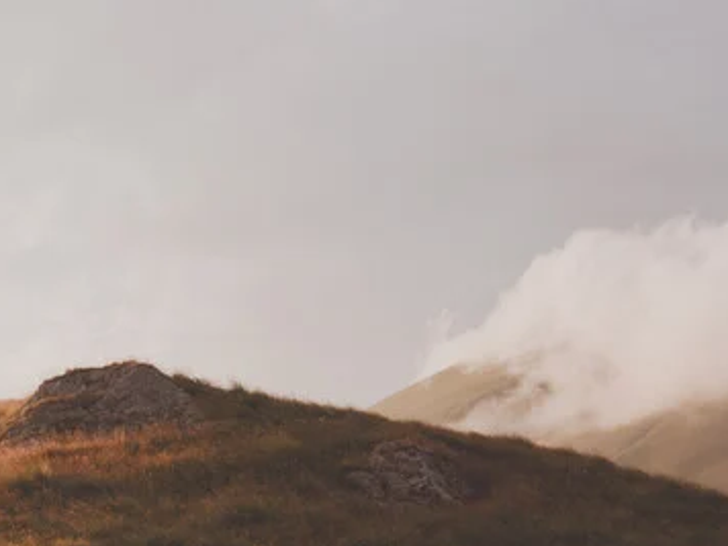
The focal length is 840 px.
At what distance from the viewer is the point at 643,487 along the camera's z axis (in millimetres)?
21997

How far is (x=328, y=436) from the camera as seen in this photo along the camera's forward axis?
2134 cm

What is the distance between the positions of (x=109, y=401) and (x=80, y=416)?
950mm

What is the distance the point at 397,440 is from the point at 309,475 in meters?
3.26

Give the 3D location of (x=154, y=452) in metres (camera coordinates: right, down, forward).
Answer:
(-4.77, 4.22, 18.43)

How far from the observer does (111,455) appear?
1787cm

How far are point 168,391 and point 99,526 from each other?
32.2 feet

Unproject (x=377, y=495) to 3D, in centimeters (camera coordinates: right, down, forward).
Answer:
(18, 489, 1817)

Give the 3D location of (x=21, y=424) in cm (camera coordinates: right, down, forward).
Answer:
(-922, 419, 2109)

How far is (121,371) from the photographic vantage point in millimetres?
23927

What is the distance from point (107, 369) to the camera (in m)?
24.1

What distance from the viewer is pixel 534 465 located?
74.1ft

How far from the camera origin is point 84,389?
75.7 ft

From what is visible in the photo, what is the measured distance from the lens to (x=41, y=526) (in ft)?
44.2

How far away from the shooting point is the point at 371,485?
60.8ft

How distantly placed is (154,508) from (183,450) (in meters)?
3.54

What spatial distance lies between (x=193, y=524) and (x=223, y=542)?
1.06m

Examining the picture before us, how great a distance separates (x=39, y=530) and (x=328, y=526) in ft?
17.5
